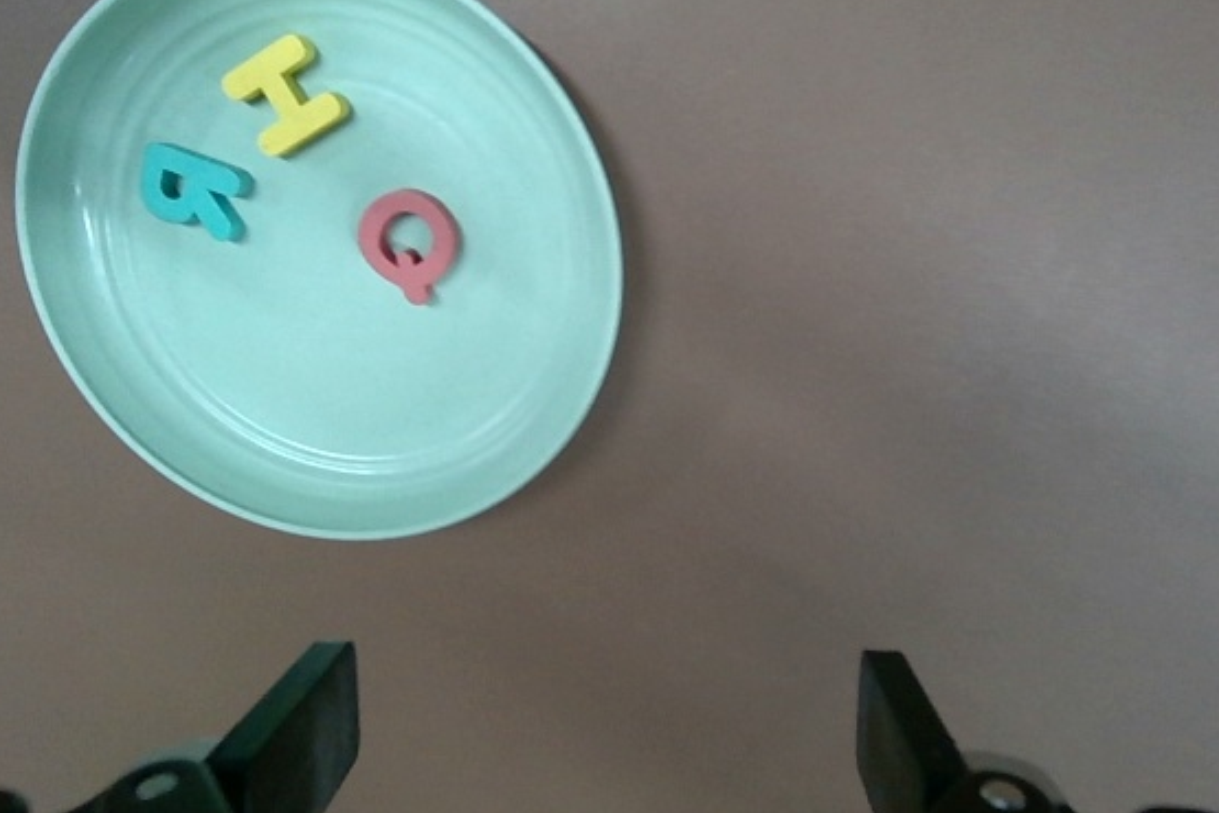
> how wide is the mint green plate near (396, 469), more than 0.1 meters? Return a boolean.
true
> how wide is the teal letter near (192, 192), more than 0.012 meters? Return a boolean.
true
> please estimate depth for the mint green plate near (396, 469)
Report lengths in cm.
31.6 centimeters
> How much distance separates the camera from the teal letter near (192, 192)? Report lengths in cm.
28.7 centimeters
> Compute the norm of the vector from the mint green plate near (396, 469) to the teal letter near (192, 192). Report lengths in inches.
4.7 inches
